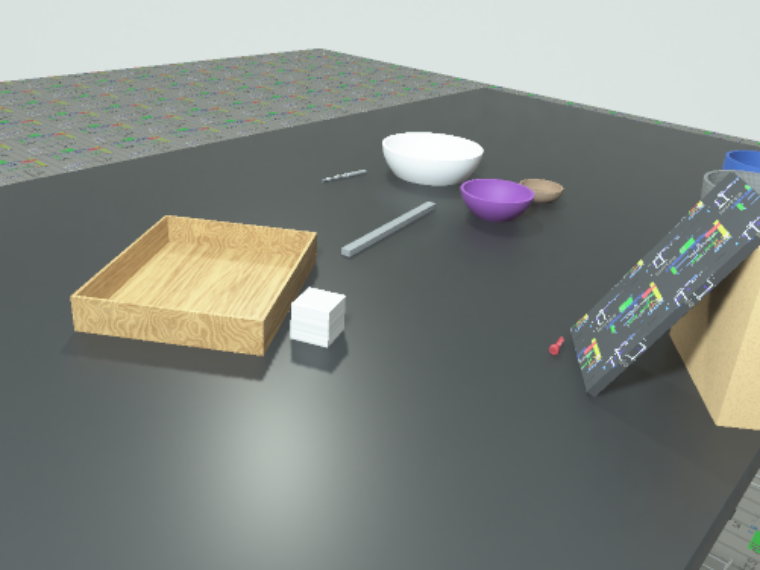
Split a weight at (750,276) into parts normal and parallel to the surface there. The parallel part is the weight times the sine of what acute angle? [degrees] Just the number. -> 90
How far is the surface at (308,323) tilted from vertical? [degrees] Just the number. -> 0
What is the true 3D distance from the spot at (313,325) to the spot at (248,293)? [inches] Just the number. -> 3.7
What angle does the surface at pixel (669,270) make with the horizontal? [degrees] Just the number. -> 57
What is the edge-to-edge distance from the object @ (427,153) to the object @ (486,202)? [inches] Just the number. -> 1.9
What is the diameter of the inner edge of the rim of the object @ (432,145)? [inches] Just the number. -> 4.8
